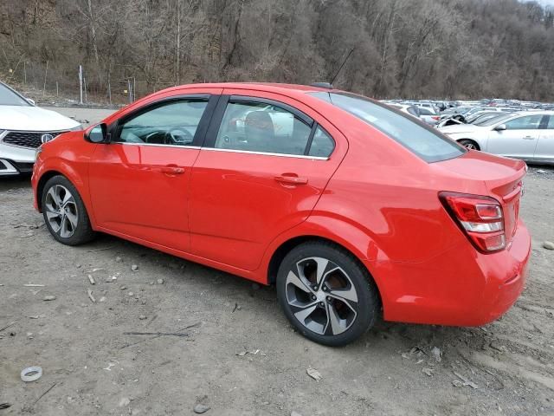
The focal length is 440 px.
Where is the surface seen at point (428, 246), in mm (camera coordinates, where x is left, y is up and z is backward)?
(-817, -207, -2361)

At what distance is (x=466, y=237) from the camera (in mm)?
2285

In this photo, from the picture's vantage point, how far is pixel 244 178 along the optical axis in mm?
2898

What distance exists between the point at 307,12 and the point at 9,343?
66.2 metres

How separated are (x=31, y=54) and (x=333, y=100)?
36.3 meters

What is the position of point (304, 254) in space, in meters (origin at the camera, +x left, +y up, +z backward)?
(-0.17, -0.29, -2.74)

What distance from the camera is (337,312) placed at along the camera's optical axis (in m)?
2.75

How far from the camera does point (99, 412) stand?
2189 millimetres

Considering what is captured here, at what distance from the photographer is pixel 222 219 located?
10.0 feet

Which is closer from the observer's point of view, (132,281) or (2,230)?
(132,281)

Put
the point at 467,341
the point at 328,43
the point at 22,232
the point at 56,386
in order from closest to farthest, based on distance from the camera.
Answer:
1. the point at 56,386
2. the point at 467,341
3. the point at 22,232
4. the point at 328,43

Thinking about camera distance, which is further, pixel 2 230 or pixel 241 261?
pixel 2 230

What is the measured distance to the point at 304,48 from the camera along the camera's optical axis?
191ft

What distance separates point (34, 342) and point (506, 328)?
316cm

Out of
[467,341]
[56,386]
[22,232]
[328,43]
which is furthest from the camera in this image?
[328,43]

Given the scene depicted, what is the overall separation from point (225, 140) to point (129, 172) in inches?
36.4

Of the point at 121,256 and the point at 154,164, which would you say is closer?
the point at 154,164

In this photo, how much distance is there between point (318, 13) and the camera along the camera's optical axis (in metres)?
66.1

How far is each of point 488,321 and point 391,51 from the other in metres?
81.3

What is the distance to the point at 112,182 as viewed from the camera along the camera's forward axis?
364 cm

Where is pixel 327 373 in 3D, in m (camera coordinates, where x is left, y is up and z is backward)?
(-0.30, -0.97, -2.56)

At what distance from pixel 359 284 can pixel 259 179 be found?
0.91m

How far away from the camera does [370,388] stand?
8.07 ft
